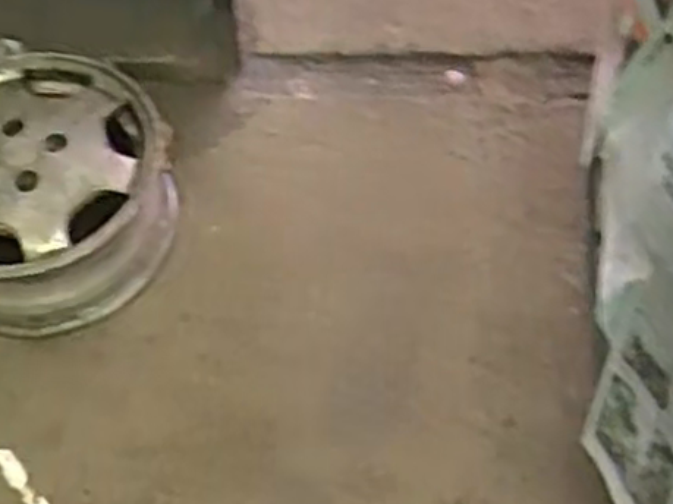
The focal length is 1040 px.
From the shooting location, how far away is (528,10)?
1.811m

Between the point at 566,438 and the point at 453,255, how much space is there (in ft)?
1.020

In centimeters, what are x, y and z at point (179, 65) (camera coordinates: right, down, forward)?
(-24.9, -29.6, 161.6)

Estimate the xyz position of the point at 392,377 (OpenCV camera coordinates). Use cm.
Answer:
(7.3, 16.8, 141.7)

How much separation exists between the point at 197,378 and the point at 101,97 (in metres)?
0.420

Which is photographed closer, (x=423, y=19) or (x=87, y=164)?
(x=87, y=164)

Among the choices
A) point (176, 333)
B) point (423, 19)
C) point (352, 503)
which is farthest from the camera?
point (423, 19)

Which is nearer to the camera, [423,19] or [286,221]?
[286,221]

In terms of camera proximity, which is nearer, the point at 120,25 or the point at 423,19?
the point at 120,25

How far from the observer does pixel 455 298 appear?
4.849 ft

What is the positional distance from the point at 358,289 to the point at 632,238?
1.839 ft

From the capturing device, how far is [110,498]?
1.312 m

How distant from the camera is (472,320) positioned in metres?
1.457

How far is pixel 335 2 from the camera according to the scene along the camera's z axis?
179.3cm

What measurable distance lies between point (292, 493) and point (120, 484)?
22.0cm

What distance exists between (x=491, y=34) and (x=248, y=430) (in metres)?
0.839

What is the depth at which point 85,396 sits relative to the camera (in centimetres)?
138.7

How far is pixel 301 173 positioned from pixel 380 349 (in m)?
0.315

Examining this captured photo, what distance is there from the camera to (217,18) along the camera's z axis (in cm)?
158.2

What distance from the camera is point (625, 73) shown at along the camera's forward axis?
1.087m

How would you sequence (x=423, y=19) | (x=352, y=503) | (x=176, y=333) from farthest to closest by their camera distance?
(x=423, y=19) → (x=176, y=333) → (x=352, y=503)

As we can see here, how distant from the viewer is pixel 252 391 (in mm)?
1411

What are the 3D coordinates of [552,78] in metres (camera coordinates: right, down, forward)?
(0.332, -0.271, 1.633)
